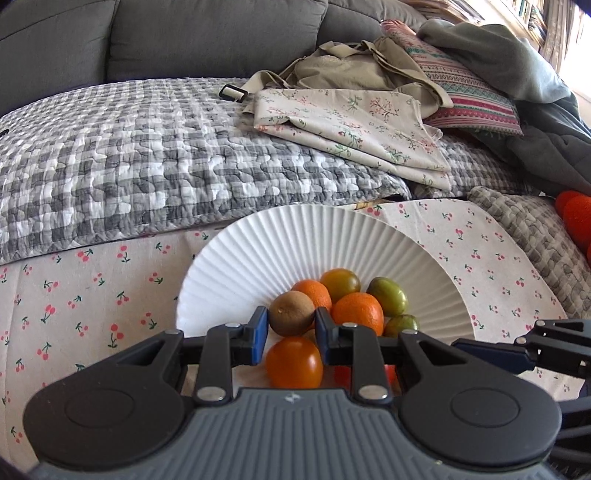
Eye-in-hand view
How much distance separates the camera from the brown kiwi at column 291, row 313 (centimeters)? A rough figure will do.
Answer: 14 centimeters or so.
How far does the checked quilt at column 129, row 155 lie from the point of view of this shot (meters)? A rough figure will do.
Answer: About 0.23 meters.
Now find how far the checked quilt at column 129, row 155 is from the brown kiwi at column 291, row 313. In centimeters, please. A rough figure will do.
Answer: Looks like 23 centimeters.
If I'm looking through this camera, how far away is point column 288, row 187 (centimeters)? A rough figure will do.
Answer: Roughly 28 centimeters.
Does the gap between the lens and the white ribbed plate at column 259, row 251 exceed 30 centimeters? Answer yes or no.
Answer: no
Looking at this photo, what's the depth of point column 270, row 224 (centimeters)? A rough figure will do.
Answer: That's 22 centimeters.
